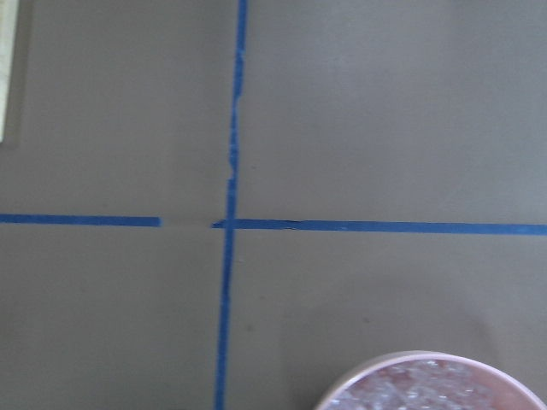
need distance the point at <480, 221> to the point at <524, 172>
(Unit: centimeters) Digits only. 6.4
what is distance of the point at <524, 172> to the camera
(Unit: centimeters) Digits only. 38.2
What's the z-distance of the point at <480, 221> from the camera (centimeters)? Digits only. 38.2
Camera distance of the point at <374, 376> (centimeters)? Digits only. 34.4
